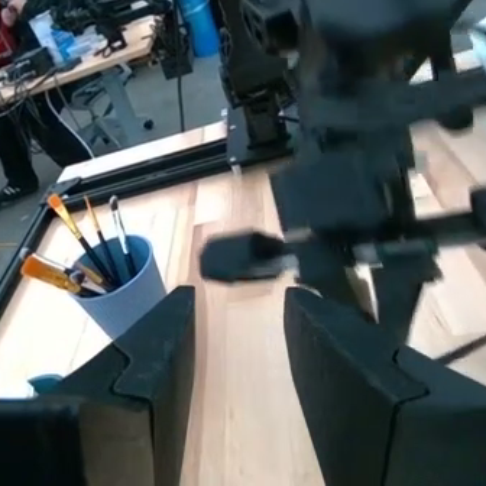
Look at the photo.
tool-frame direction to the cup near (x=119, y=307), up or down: Down.
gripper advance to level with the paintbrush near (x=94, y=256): 29.1 cm.
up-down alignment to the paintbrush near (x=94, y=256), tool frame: Down by 11.1 cm.
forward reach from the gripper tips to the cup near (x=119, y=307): 23.9 cm.
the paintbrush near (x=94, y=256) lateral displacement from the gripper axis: Left by 10.5 cm.
